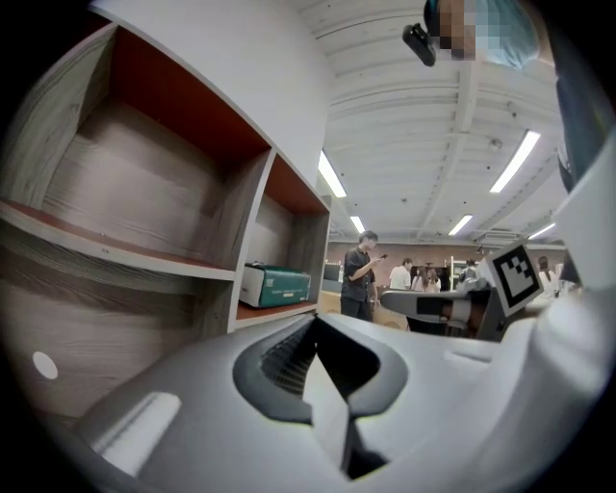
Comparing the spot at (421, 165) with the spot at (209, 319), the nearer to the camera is the spot at (209, 319).
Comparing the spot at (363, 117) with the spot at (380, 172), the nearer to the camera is the spot at (363, 117).
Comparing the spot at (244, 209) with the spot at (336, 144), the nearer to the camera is the spot at (244, 209).
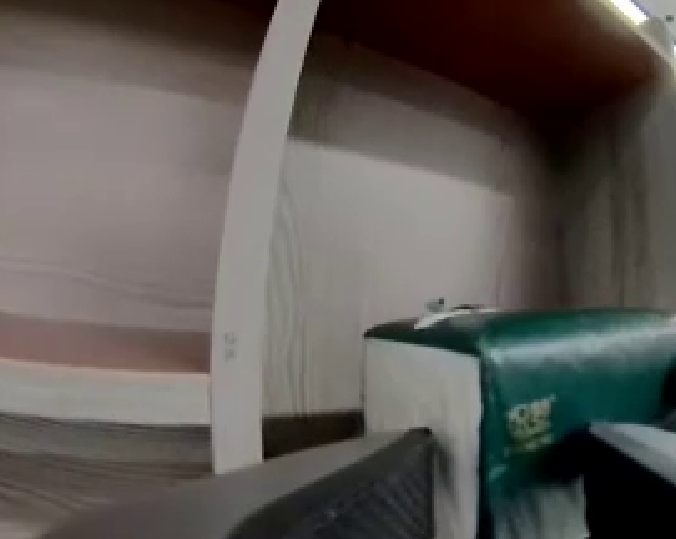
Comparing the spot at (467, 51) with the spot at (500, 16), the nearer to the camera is the spot at (500, 16).
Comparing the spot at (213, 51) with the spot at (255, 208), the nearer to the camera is the spot at (255, 208).
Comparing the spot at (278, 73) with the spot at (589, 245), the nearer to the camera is the spot at (278, 73).
